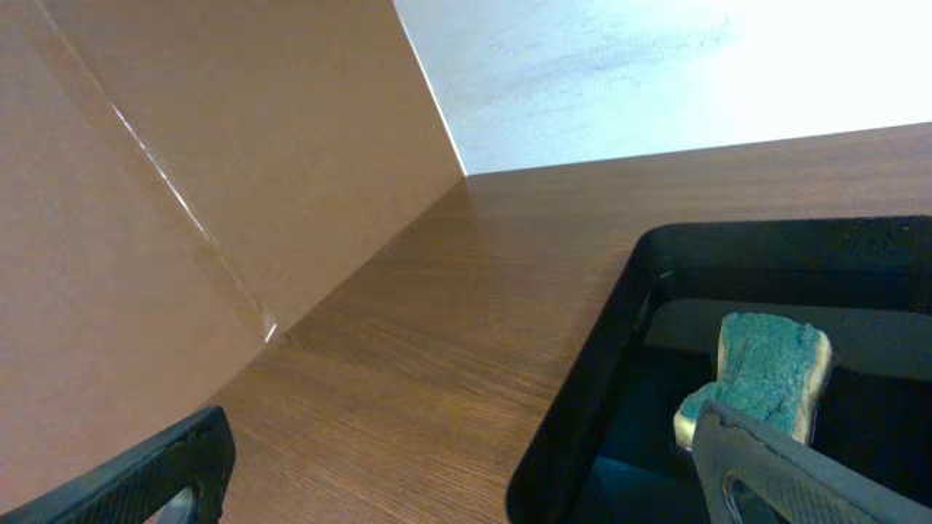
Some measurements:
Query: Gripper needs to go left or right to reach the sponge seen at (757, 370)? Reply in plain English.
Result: Confirmed: right.
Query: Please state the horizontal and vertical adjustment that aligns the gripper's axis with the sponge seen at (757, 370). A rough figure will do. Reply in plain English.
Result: It's 154mm right and 88mm down in the gripper's frame.
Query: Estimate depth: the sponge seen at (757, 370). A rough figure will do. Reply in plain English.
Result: The sponge seen at (757, 370) sits about 248mm away.
